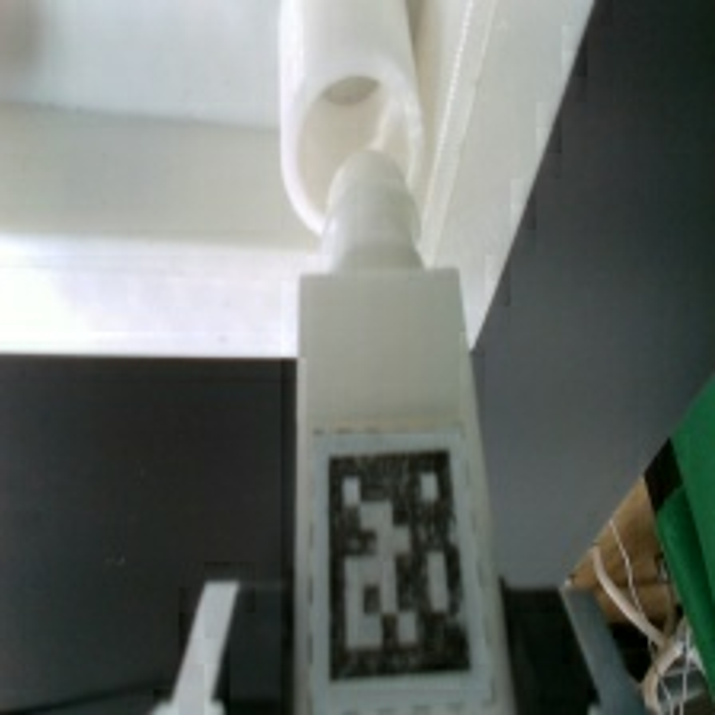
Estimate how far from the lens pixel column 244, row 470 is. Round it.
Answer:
23 cm
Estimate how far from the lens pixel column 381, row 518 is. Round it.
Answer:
7 cm
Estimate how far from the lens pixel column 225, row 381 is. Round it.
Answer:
20 cm
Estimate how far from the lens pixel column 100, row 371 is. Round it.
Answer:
19 cm
